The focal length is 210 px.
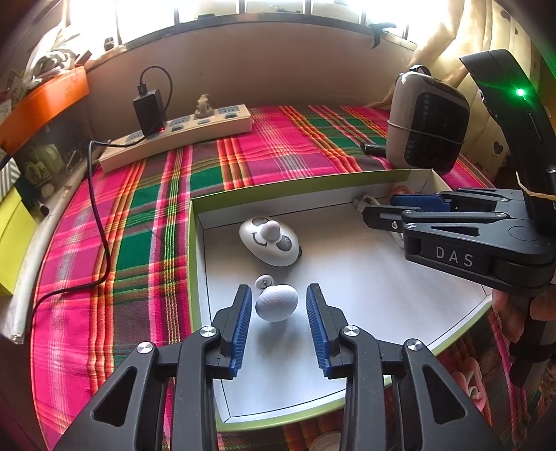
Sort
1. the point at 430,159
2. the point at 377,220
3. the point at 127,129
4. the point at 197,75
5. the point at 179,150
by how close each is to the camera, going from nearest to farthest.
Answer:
the point at 377,220 → the point at 430,159 → the point at 179,150 → the point at 197,75 → the point at 127,129

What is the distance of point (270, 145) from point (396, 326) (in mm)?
244

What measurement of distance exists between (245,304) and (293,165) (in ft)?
0.570

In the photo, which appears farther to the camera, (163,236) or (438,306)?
(163,236)

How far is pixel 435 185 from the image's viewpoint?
7.05 inches

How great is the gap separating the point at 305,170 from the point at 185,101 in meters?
0.348

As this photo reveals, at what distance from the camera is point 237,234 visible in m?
0.166

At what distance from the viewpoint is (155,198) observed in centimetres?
20.1

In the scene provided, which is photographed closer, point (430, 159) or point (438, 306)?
point (438, 306)

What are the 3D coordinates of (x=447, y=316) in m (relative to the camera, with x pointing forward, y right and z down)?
(0.120, 0.133, 0.063)

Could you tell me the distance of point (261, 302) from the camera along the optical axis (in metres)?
0.112

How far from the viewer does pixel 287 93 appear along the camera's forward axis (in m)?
0.402

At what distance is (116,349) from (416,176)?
1.006ft

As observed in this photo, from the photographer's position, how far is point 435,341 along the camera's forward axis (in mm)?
109

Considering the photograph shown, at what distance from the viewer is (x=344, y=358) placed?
0.221 ft

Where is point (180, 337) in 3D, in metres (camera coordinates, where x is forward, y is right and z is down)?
(0.118, -0.063, 0.067)

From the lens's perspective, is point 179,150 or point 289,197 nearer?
point 289,197

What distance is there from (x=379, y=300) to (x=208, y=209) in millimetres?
140

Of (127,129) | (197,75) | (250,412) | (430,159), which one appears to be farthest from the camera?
(127,129)

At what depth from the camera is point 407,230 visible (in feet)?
0.303

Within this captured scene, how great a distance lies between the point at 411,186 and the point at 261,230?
0.557ft

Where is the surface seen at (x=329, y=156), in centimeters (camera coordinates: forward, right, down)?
(24.6, 6.4, -9.7)

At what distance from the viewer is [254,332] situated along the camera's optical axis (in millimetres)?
121
